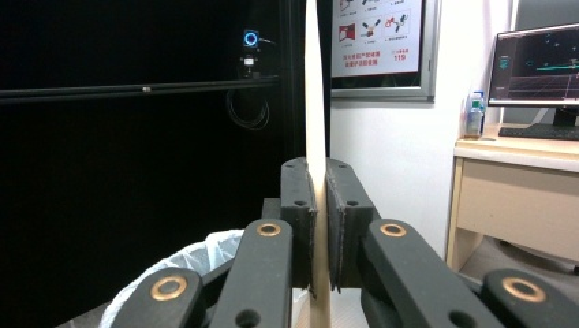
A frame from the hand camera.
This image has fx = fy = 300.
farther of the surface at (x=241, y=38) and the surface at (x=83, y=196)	the surface at (x=241, y=38)
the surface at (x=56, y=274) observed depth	1.09 meters
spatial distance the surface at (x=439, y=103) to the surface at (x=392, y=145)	0.30 meters
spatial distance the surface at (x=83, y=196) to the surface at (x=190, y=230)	0.48 meters
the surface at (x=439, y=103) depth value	1.31 meters
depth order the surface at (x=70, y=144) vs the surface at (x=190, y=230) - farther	the surface at (x=190, y=230)
